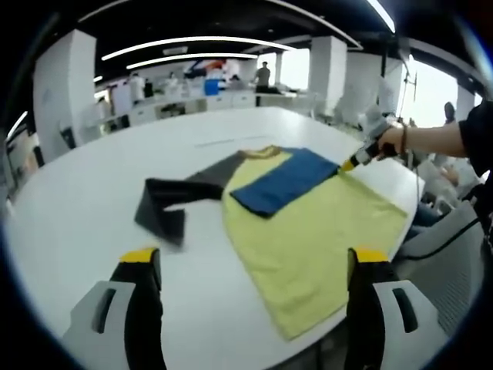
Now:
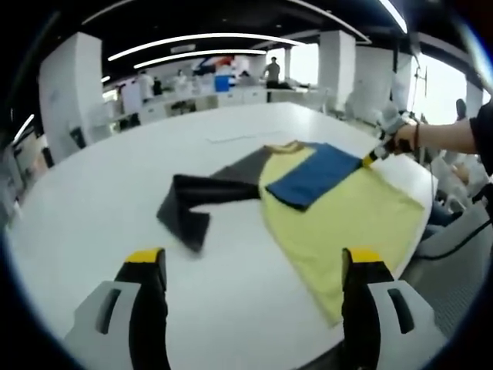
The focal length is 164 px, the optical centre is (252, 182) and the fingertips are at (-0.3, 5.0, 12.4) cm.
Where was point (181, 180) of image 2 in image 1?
[154, 184]
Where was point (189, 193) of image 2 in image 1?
[165, 194]
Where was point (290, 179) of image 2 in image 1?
[258, 185]
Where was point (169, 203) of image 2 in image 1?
[146, 205]
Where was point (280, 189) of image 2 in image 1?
[246, 195]
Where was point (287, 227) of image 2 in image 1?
[248, 235]
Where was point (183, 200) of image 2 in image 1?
[159, 201]
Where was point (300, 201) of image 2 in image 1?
[265, 208]
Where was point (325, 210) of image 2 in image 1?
[293, 217]
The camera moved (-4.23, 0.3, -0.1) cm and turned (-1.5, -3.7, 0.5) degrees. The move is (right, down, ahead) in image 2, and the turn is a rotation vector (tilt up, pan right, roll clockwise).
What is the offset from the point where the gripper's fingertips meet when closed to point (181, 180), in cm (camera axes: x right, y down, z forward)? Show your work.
Same point in image 1: (154, 184)
Lens distortion: too large to triangulate
Depth ~ 29.3 cm
Right of the camera ~ -13.6 cm
Down from the camera ~ -0.3 cm
From the fingertips = (right, down, depth) - fingertips = (-13.6, -0.3, 29.3) - (-0.3, 5.0, 12.4) = (-13.3, -5.3, 16.9) cm
Is that point where the fingertips would close? no
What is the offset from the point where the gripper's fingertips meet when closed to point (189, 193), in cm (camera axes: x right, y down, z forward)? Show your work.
Same point in image 1: (165, 194)
Lens distortion: too large to triangulate
Depth ~ 29.0 cm
Right of the camera ~ -11.8 cm
Down from the camera ~ 2.0 cm
From the fingertips = (right, down, depth) - fingertips = (-11.8, 2.0, 29.0) - (-0.3, 5.0, 12.4) = (-11.5, -3.0, 16.6) cm
Is that point where the fingertips would close? no
